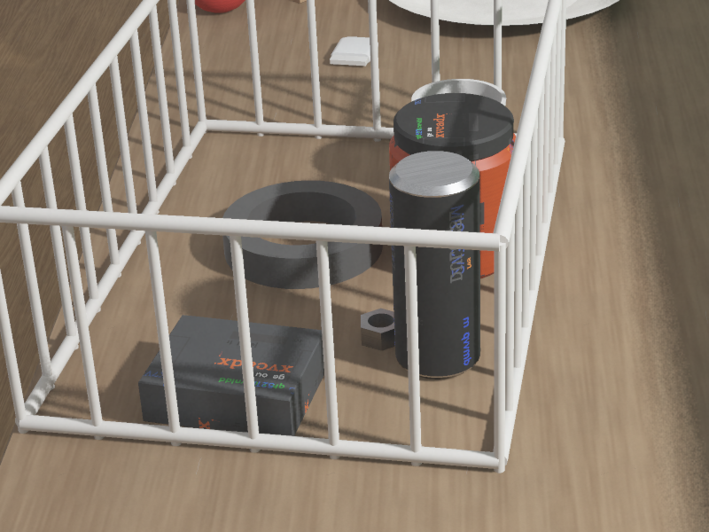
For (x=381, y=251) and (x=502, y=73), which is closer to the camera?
(x=381, y=251)

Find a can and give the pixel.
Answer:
(440, 272)

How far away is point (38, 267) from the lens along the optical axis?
7.928 feet

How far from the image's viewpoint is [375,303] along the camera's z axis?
108.5cm

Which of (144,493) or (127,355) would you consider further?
(127,355)

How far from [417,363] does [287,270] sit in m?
0.221

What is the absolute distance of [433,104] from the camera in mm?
1101

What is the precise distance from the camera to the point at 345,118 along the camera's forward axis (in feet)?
4.366

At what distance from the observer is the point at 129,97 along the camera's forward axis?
2.920 m

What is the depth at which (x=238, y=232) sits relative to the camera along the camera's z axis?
2.867 ft

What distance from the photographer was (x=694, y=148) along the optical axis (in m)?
1.258

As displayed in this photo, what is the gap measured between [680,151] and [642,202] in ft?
0.292

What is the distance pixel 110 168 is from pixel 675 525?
6.287ft

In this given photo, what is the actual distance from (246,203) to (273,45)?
0.340 m

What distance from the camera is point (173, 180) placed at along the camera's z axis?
1233 millimetres

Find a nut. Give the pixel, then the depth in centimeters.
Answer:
(377, 329), 103.3 centimeters

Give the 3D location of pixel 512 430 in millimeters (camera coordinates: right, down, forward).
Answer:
(91, 95, 947)

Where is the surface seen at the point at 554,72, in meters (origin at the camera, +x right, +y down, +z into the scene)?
(0.139, -0.134, 1.137)

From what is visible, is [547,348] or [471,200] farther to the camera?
[547,348]
